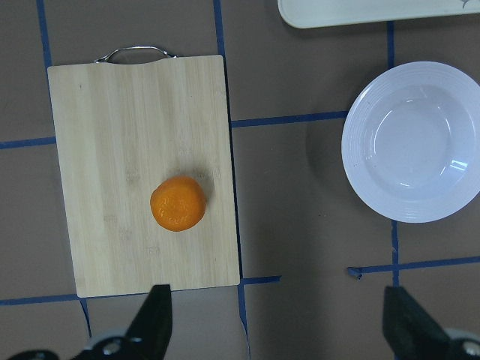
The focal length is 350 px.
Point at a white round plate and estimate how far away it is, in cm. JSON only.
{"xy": [410, 149], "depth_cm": 50.8}
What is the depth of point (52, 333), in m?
0.535
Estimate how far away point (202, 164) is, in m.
0.502
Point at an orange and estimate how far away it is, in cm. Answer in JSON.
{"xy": [177, 202], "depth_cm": 43.7}
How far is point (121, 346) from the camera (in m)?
0.104
